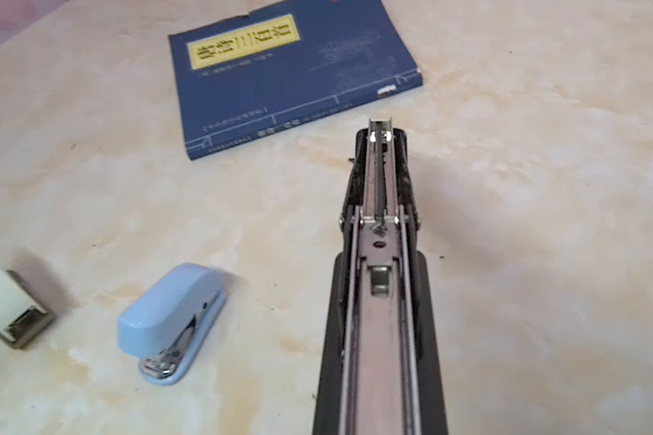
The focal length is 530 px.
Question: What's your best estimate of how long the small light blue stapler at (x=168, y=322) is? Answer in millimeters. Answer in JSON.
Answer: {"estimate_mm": 58}

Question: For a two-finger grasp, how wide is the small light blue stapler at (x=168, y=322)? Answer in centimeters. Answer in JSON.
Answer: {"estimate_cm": 4.0}

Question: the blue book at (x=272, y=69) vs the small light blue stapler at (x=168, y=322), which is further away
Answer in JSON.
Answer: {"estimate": "blue book"}

